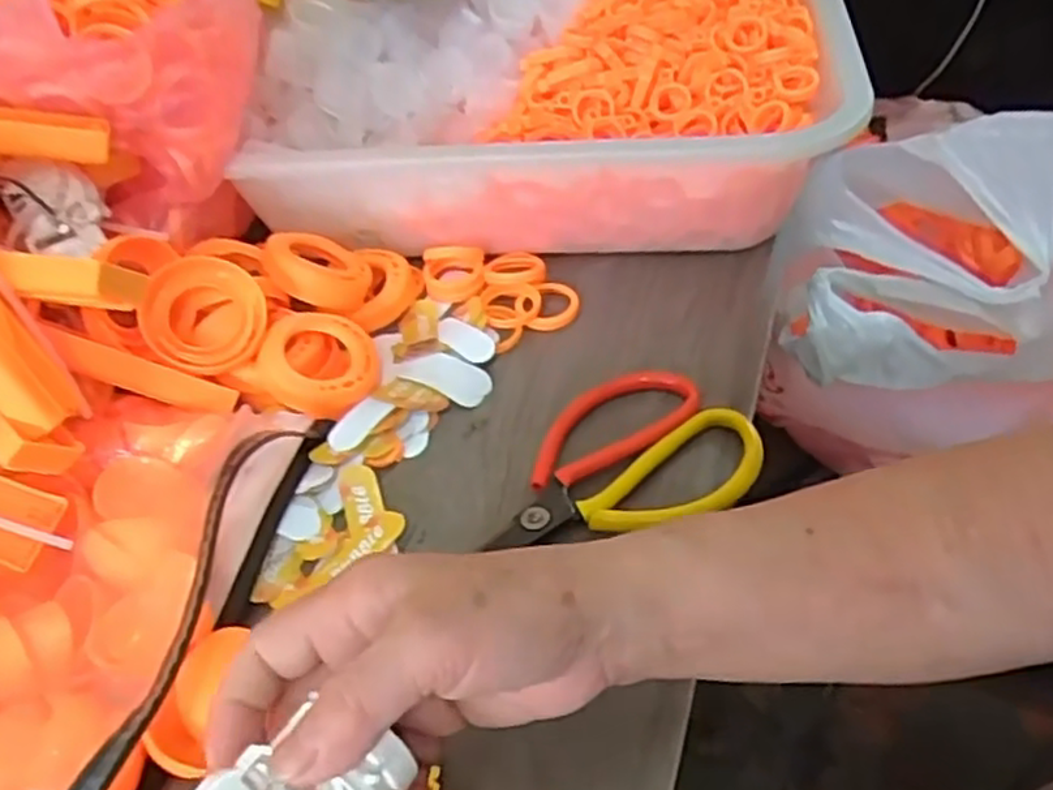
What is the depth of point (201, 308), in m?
0.420
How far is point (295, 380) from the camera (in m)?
0.428
